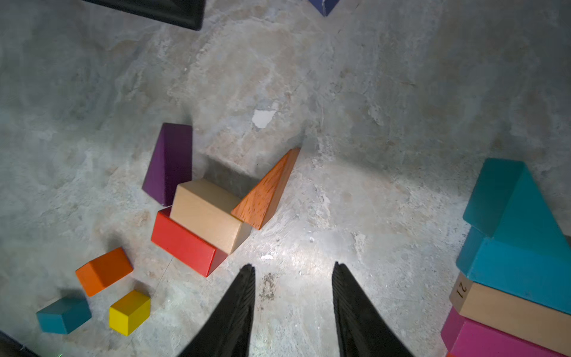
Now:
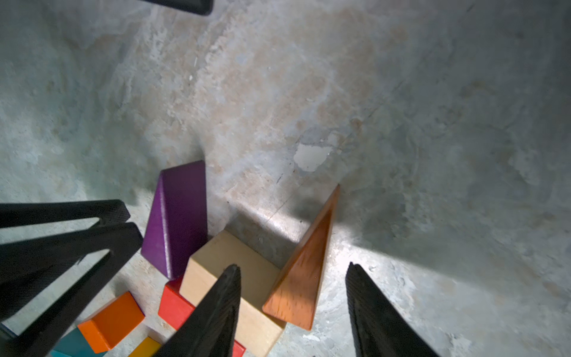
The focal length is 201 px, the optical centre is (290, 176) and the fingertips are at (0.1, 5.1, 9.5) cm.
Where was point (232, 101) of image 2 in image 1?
[212, 83]
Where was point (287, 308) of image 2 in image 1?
[248, 212]
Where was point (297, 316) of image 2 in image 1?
[253, 218]
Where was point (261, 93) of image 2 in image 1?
[231, 78]
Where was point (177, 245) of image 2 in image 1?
[170, 181]
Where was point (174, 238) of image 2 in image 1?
[168, 176]
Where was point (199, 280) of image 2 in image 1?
[186, 201]
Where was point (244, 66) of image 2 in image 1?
[221, 61]
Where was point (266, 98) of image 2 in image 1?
[234, 81]
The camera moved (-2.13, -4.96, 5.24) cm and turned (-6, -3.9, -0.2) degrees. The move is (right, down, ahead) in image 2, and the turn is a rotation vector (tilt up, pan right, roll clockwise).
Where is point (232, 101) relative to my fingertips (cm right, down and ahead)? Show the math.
Match in image 1: (212, 83)
Lens distortion: small, but non-square pixels can throw off triangulation
Depth by eye ≈ 10.6 cm
Right of the camera ≈ -3.0 cm
Down from the camera ≈ -3.7 cm
From the fingertips = (right, down, depth) − fingertips = (-3.0, -3.7, 10.6) − (0.1, 5.1, 9.5) = (-3.1, -8.8, 1.1) cm
Is that point where the fingertips would close? no
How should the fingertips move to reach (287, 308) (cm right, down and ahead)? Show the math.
Match in image 1: (248, 212)
Lens distortion: small
Corrected for the turn = (248, 212) rotated by (6, 3.9, 0.2) degrees = (262, 190)
Disparity in y = 190 − 308 = -118 px
Pixels from centre = 190 − 176 = 14 px
Depth = (focal length × move down − pixels from centre × move ahead) ÷ disparity = (201 × (-4.96) − 14 × 5.24) ÷ (-118) = (-996.96 − 73.36) ÷ (-118) = -1070.32 ÷ (-118) = 9.1 cm
Right of the camera ≈ -0.1 cm
Down from the camera ≈ 5.6 cm
From the fingertips = (right, down, depth) − fingertips = (-0.1, 5.6, 9.1) − (0.1, 5.1, 9.5) = (-0.2, 0.5, -0.4) cm
Is that point where the fingertips would close? yes
